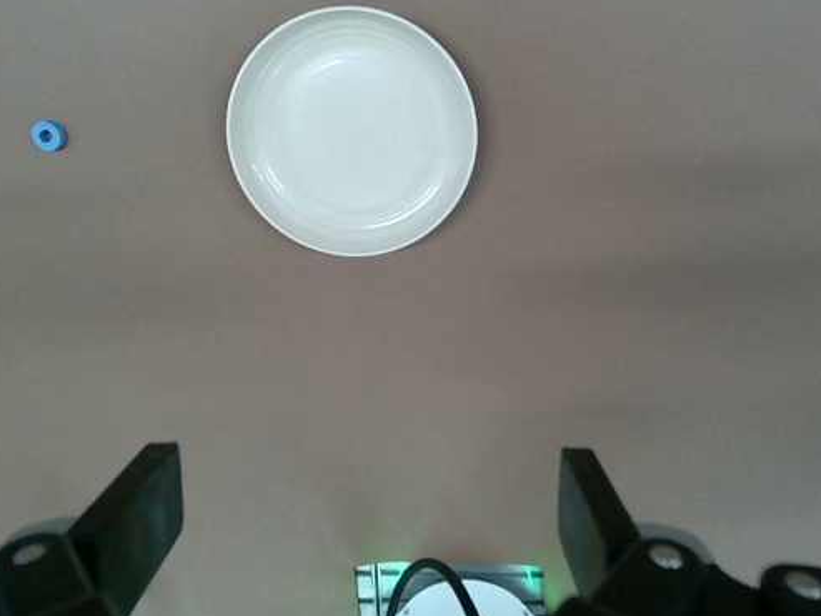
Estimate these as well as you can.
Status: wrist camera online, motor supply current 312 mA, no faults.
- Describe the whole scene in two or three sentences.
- A round, off-white plate and a small blue ring-shaped object lie on a plain brownish-grey surface. Two black gripper fingers reach in from the lower corners, and part of a device with a black cable and a greenish glow shows at the bottom edge.
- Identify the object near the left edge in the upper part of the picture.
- It is a small blue ring-shaped object with a hole in the middle.
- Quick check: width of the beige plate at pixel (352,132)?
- Approximately 0.200 m
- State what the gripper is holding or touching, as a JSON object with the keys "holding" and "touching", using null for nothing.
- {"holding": null, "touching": null}
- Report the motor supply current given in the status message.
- 312 mA
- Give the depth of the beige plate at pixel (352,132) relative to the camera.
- Approximately 0.527 m
